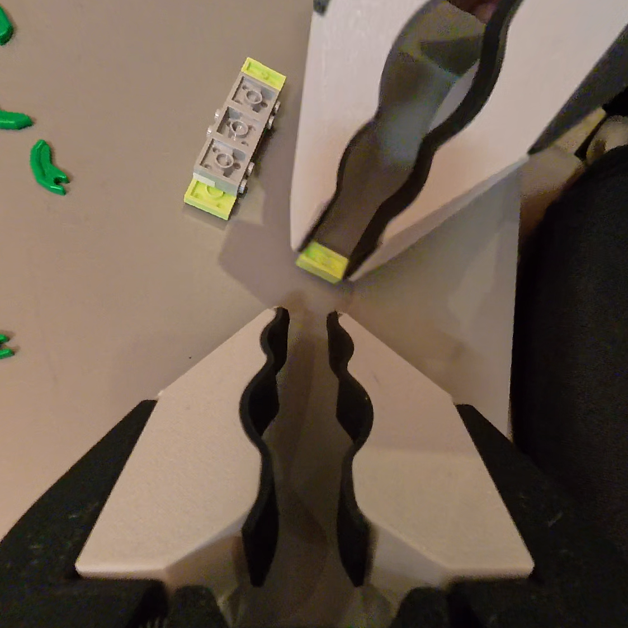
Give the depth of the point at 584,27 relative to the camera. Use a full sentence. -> The depth of the point at 584,27 is 0.115 metres.
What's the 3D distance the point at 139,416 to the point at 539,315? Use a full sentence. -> Taking depth into account, the point at 139,416 and the point at 539,315 are 0.165 metres apart.
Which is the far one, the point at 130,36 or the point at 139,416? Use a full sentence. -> Ranking the point at 130,36 and the point at 139,416 by depth, the farther comes out as the point at 130,36.
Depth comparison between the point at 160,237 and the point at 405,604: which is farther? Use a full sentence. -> Given the point at 160,237 and the point at 405,604, the farther one from the lens is the point at 160,237.
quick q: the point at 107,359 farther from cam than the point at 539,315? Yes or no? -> no
